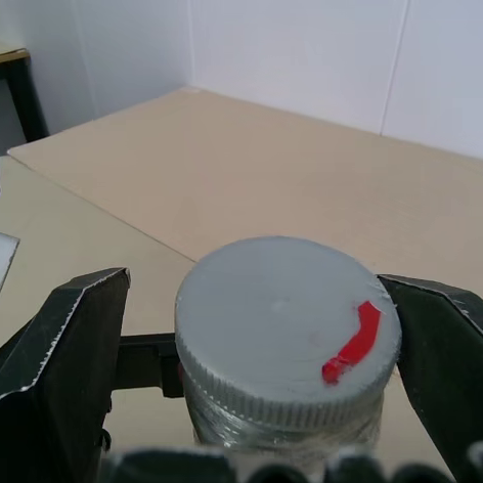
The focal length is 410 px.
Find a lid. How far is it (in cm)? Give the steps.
Pixel: (281, 338)
Edges: (176, 306), (396, 358)
Apparent size = √((396 − 176)² + (358 − 306)²) = 226 px
Physical size ≈ 4.3 cm
Depth = focal length × physical size ÷ apparent size = 410 × 4.3 ÷ 226 = 7.8 cm
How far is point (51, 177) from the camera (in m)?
0.56
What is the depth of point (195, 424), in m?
0.08
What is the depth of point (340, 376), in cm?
6.9
